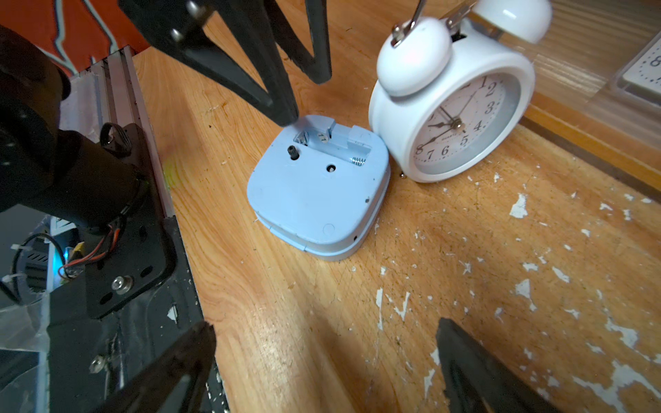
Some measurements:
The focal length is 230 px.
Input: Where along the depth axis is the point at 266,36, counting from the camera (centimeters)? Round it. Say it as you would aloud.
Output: eleven centimetres
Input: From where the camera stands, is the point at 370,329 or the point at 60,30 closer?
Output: the point at 370,329
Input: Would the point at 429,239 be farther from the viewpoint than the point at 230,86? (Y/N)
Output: Y
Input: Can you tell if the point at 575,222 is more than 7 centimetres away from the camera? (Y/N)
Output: Y
